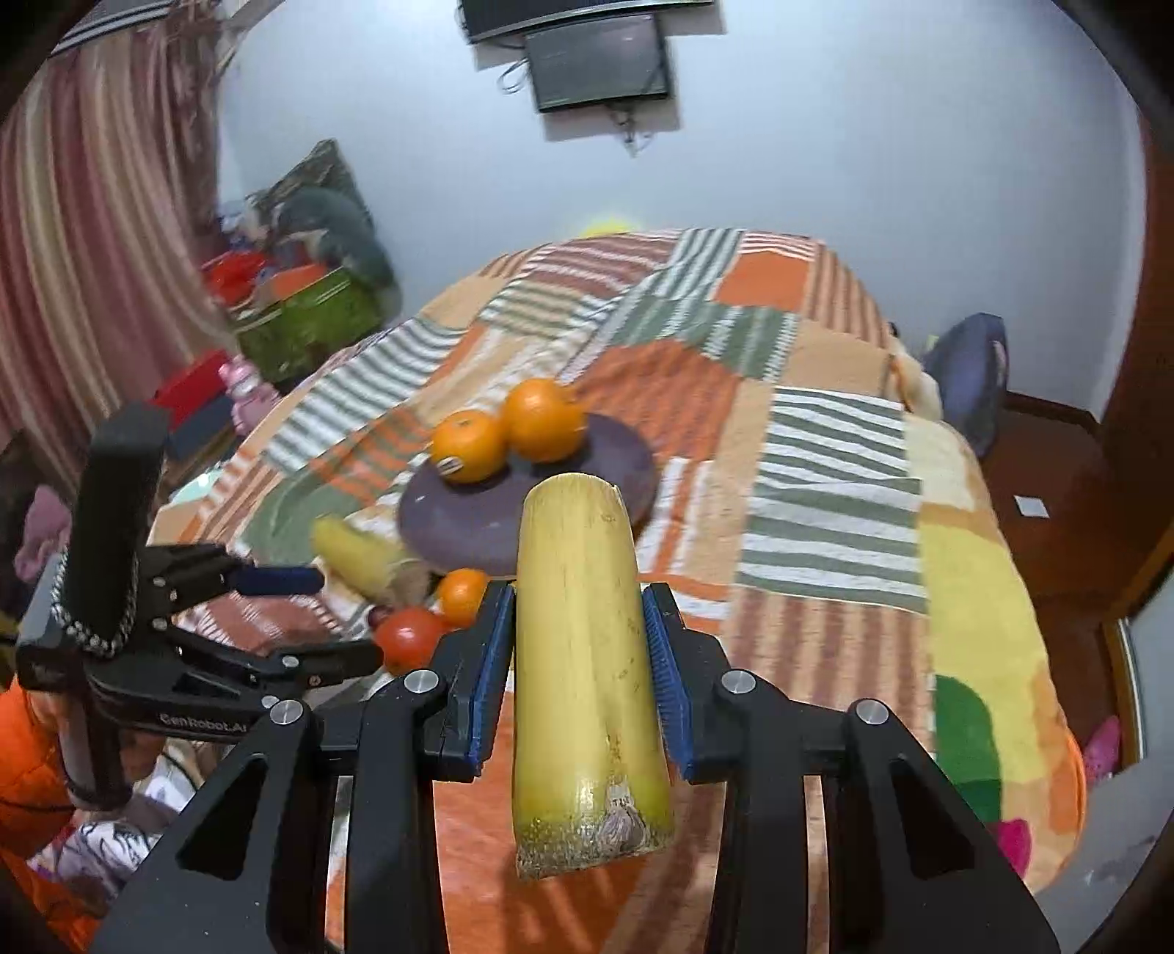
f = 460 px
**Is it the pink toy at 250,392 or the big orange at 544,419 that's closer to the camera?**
big orange

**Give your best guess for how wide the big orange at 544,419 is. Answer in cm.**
5.9

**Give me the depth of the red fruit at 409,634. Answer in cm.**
21.0

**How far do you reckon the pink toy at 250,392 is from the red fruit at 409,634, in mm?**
986

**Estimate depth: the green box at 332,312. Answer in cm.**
138.8

